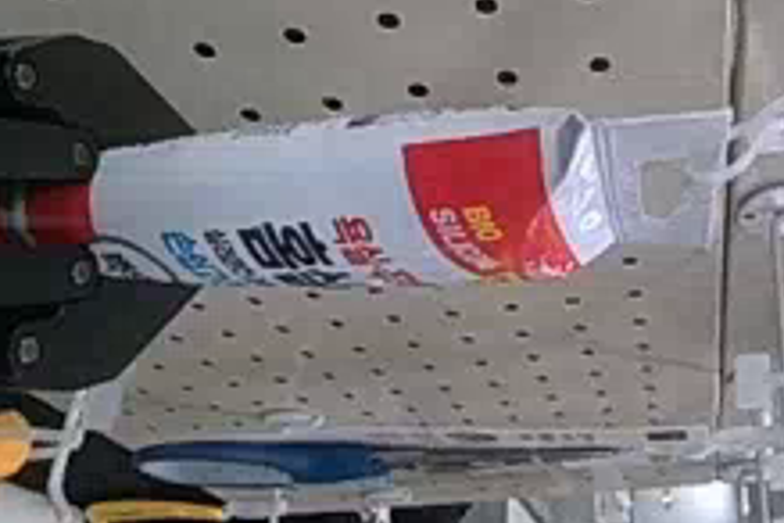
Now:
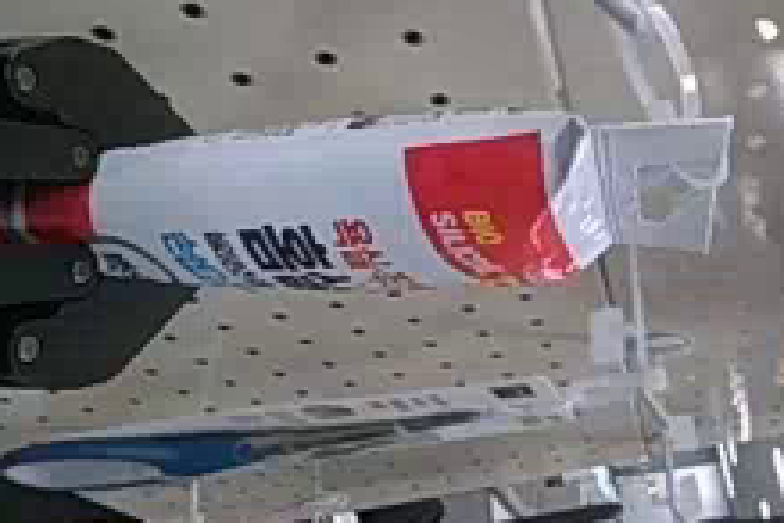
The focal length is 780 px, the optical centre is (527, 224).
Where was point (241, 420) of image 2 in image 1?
[381, 436]
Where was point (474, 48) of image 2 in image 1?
[660, 89]
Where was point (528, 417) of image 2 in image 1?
[659, 455]
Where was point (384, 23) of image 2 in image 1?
[577, 57]
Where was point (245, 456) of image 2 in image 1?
[372, 469]
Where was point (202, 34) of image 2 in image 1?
[393, 53]
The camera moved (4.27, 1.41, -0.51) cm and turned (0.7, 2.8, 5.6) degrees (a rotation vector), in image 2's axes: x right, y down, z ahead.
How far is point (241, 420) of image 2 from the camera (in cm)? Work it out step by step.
Match in image 1: (381, 436)
Lens distortion: small
Without the rotation = (381, 436) rotated by (-0.7, -2.8, -5.6) degrees = (363, 464)
Parallax in x = 363 - 241 = 122 px
Pixels from centre = 363 - 527 = -164 px
Depth = (focal length × move right - pixels from centre × move ahead) / parallax = (780 × 4.27 - (-164) × (-0.51)) / 122 = (3330.6 - 83.64) / 122 = 3246.96 / 122 = 26.6 cm
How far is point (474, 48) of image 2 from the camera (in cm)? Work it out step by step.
Match in image 1: (660, 89)
Lens distortion: small
Without the rotation = (660, 89) rotated by (-0.7, -2.8, -5.6) degrees = (608, 89)
Parallax in x = 608 - 474 = 134 px
Pixels from centre = 608 - 527 = 81 px
Depth = (focal length × move right - pixels from centre × move ahead) / parallax = (780 × 4.27 - 81 × (-0.51)) / 134 = (3330.6 - (-41.31)) / 134 = 3371.91 / 134 = 25.2 cm
